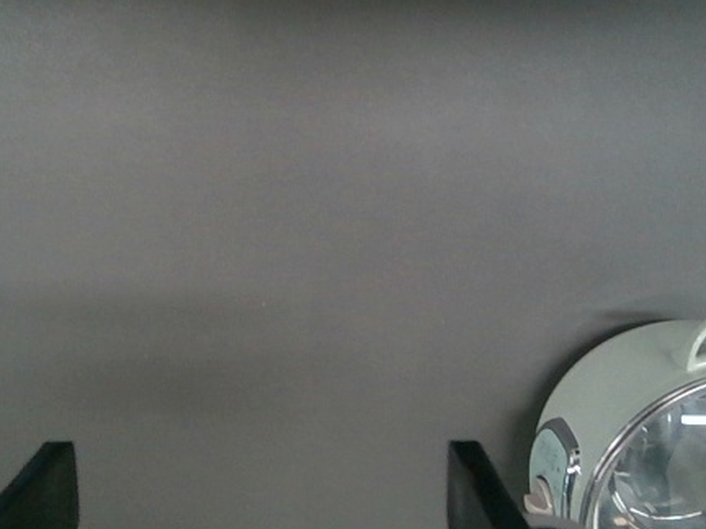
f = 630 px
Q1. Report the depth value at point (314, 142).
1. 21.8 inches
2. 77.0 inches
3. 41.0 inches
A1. 1

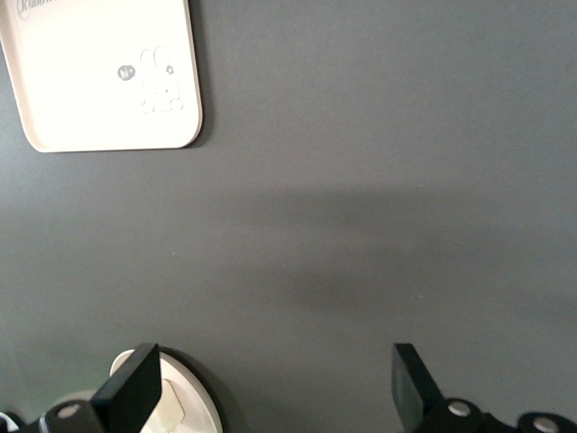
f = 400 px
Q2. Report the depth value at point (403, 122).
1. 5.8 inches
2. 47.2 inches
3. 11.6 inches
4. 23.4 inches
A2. 3

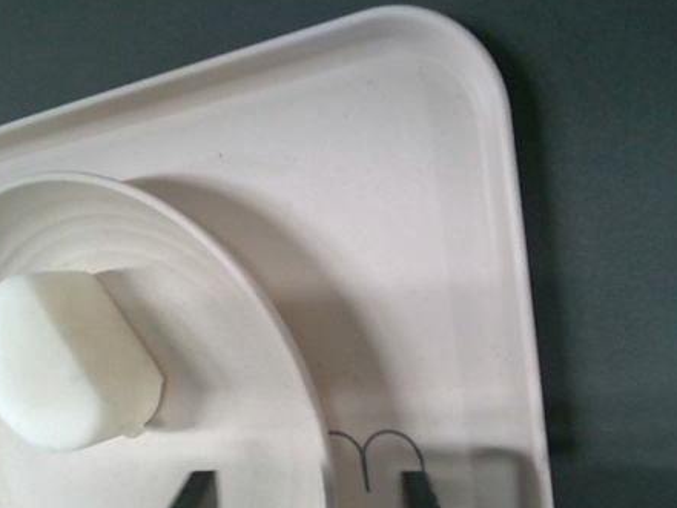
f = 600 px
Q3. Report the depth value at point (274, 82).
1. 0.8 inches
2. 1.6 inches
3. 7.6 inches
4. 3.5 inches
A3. 3

